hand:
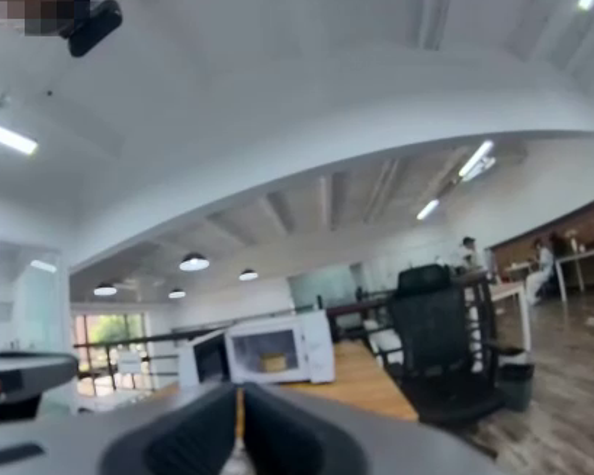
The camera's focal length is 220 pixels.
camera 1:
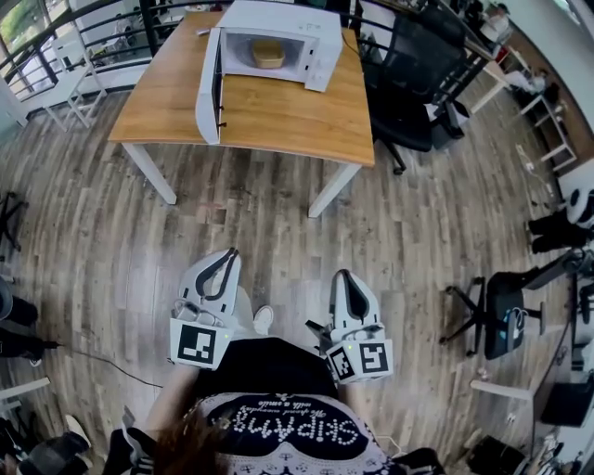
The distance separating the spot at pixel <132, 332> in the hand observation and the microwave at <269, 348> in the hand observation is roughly 6.99m.
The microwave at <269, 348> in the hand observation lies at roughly 0.85m from the camera.
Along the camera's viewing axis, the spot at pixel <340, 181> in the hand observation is 5.14m out.
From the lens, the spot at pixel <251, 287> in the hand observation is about 6.68m away.
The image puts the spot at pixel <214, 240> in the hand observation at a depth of 6.12m.
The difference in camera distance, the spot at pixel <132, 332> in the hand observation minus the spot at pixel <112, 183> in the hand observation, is 2.75m.
